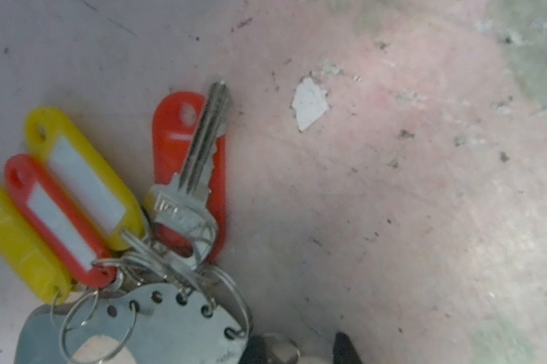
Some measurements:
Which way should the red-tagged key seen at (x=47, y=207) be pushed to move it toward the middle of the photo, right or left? right
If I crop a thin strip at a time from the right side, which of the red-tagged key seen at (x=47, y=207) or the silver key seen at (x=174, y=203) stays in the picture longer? the red-tagged key
